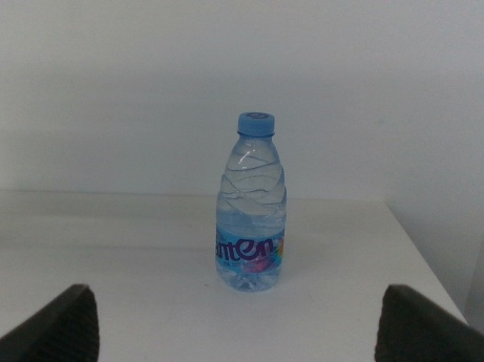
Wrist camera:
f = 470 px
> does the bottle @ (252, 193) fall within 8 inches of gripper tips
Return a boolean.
false
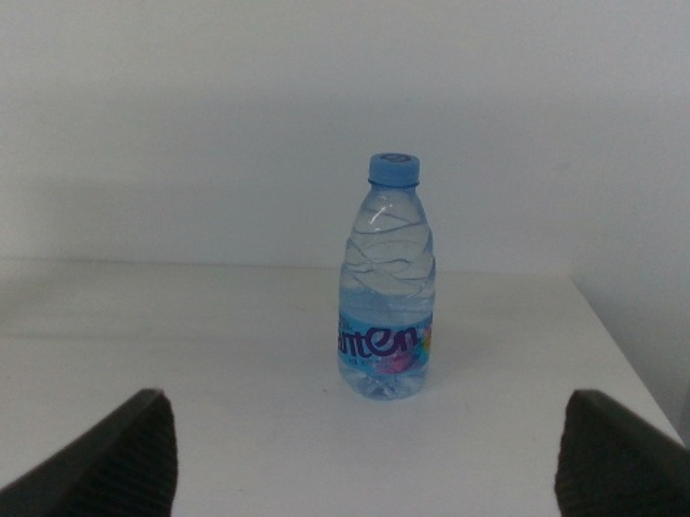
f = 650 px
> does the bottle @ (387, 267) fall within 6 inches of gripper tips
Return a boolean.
false
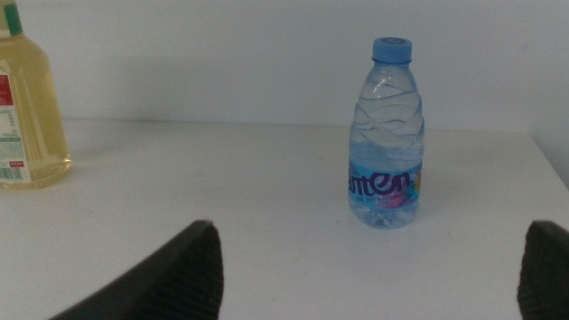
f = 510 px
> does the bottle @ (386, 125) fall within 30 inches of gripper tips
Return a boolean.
true
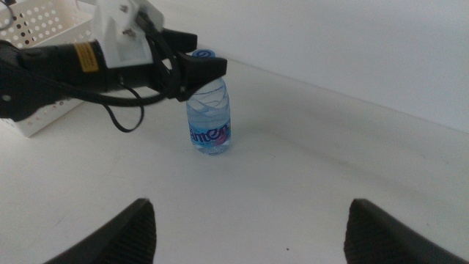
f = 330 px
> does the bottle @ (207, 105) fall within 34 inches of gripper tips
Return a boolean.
true
